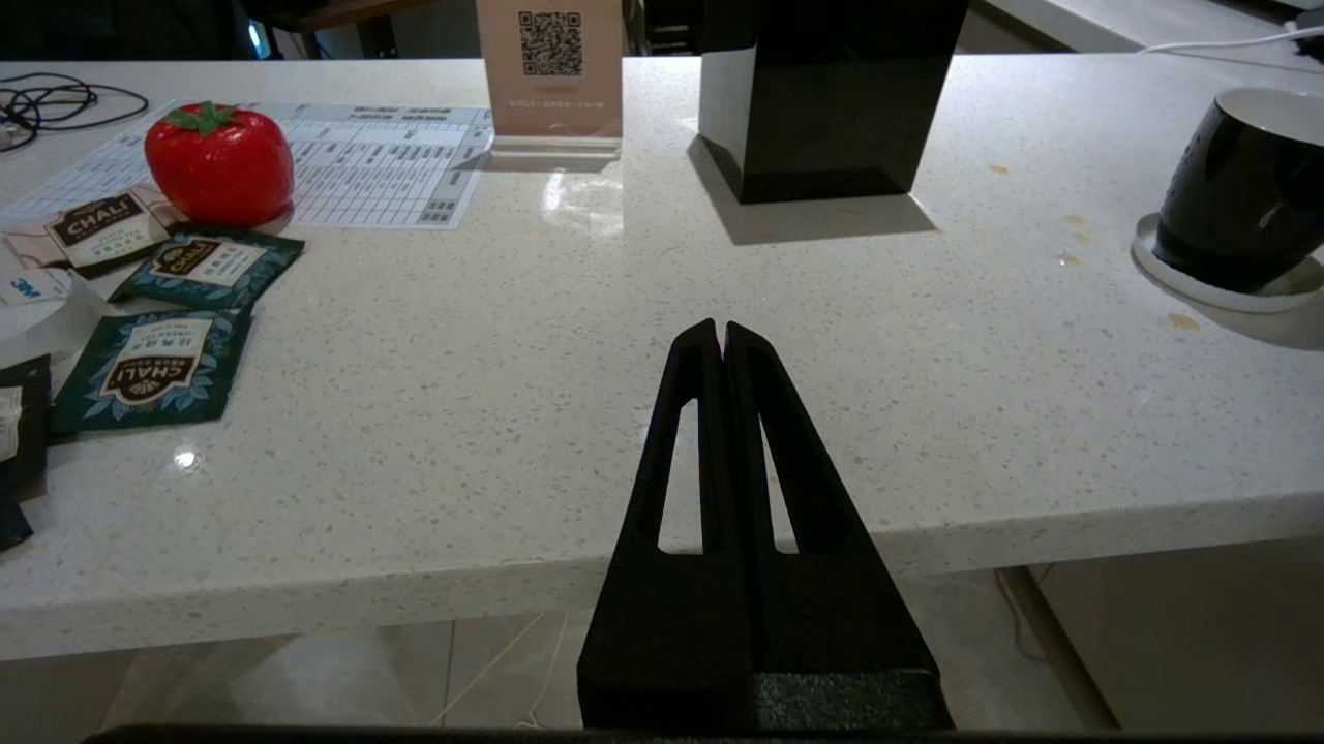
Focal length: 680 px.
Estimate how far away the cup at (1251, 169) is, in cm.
40.1
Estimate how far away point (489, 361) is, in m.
0.357
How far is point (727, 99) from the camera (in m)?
0.480
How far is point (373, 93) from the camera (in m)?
0.634
